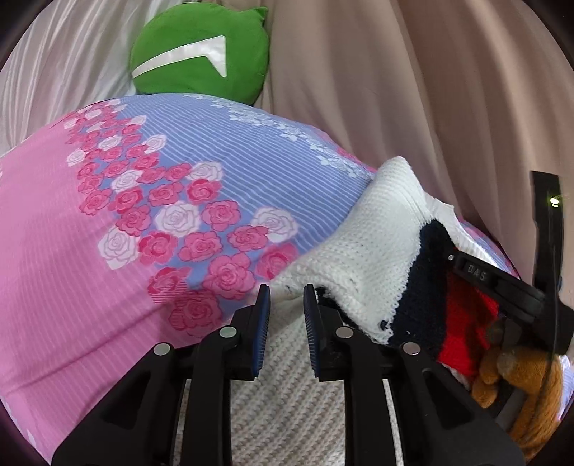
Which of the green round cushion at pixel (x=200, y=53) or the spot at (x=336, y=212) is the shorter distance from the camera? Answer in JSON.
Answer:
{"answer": "spot at (x=336, y=212)"}
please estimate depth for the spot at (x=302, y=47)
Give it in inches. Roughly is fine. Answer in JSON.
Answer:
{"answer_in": 12}
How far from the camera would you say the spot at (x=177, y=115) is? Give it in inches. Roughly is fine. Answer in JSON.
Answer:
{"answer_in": 10}
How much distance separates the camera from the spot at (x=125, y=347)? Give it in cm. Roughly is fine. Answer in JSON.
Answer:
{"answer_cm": 9}
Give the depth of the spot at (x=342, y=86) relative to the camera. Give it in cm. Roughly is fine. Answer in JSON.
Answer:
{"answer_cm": 31}
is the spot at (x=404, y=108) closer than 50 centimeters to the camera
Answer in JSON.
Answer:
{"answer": true}
